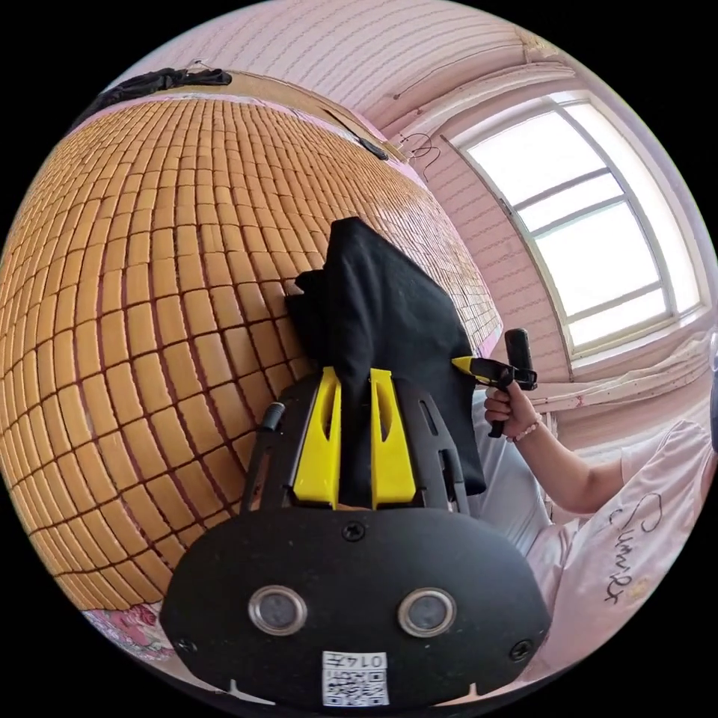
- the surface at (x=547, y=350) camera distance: 138.9 cm.
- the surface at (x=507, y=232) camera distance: 129.4 cm.
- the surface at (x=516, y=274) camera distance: 137.7 cm.
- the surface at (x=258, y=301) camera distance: 19.1 cm.
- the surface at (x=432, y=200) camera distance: 100.5 cm.
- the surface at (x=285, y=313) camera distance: 20.9 cm.
